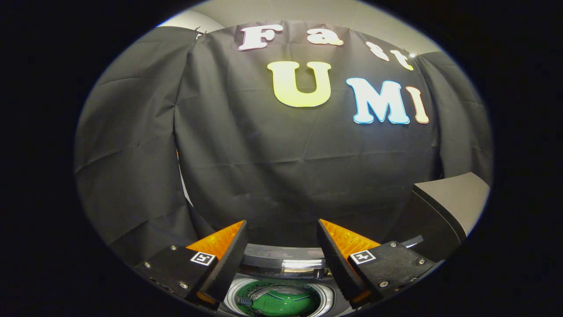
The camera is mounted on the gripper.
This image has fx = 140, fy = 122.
the black cloth wall at column 286, row 167 depth: 25.6 in
the spot at pixel column 209, row 194 depth from viewpoint: 23.9 in
Euclidean the spot at pixel column 313, row 241–the spot at pixel column 297, row 94: 36.2 in
depth to the spot at pixel column 313, row 241: 29.1 in
the spot at pixel column 231, row 145 z-depth: 23.7 in
the spot at pixel column 223, row 160 depth estimate: 23.8 in
the spot at pixel column 236, row 155 depth value: 24.2 in
